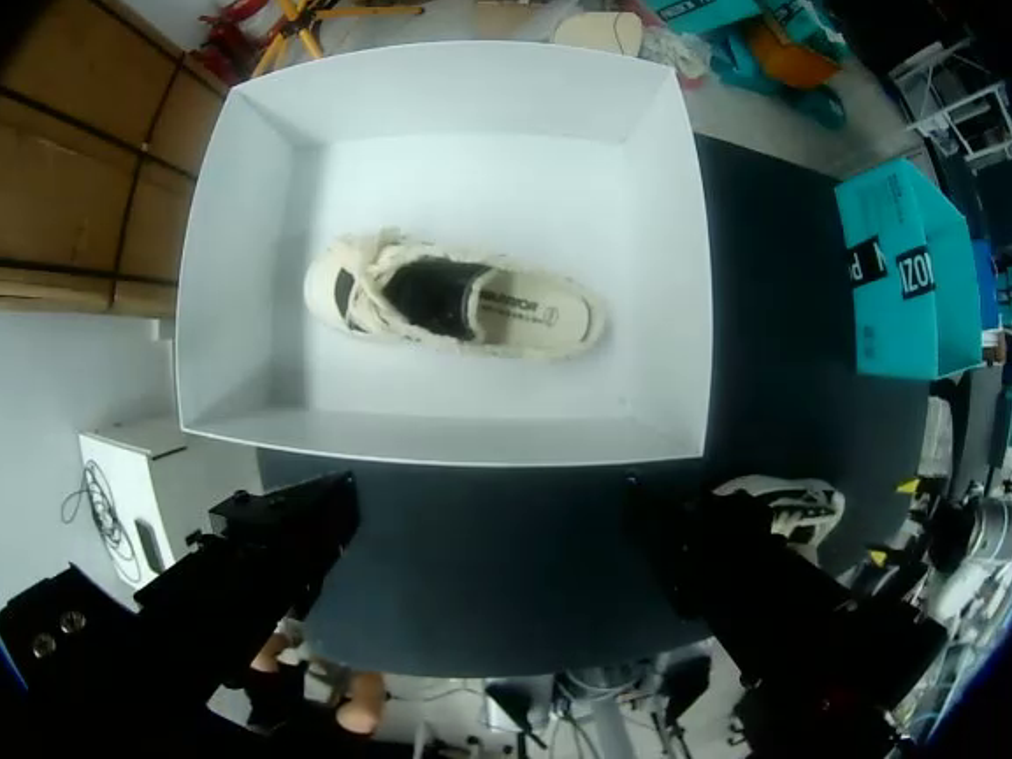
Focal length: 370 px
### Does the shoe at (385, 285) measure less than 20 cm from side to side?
Yes

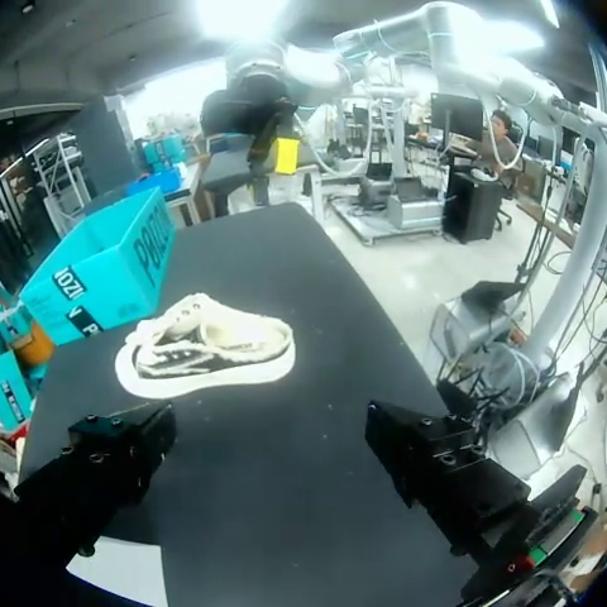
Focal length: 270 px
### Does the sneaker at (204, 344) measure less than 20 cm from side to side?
Yes

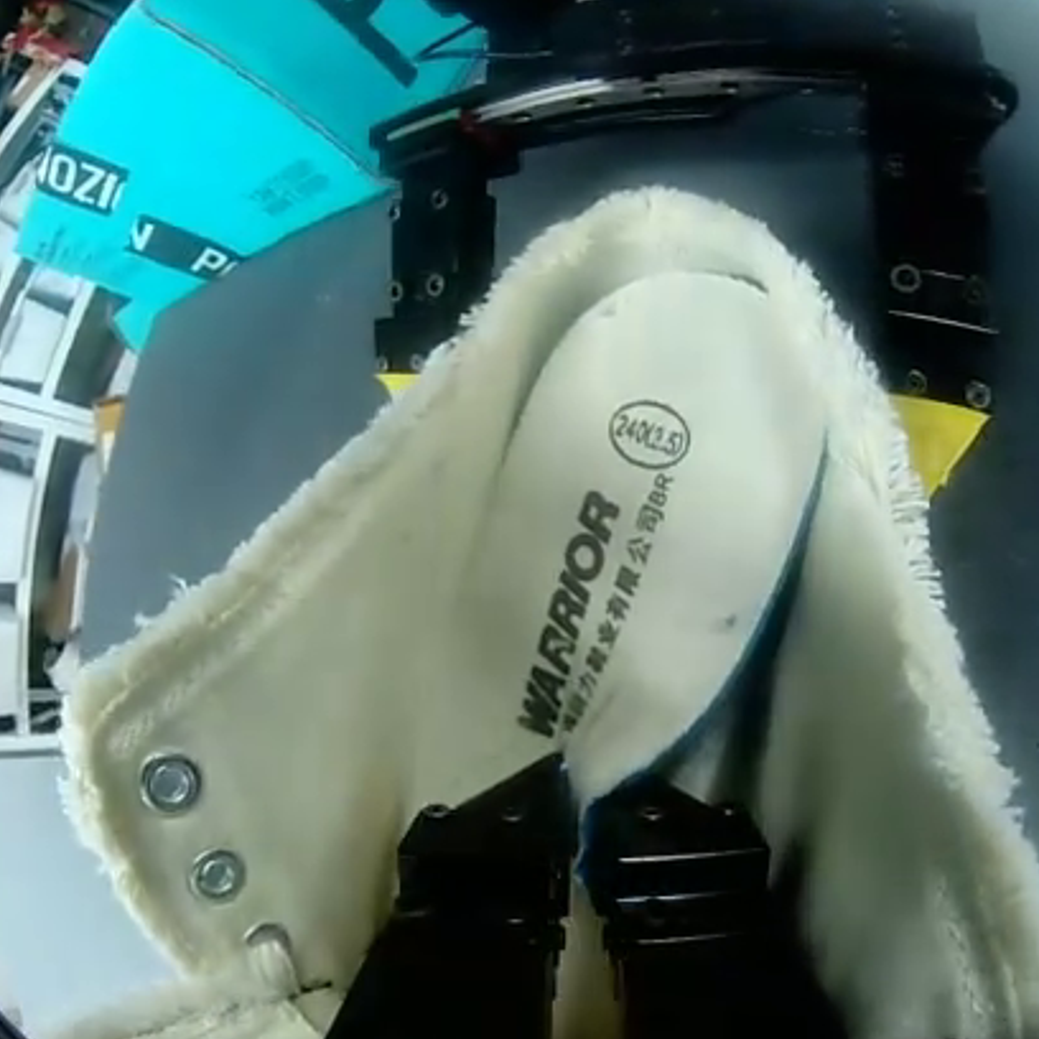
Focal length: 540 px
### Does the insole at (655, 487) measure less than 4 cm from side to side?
No

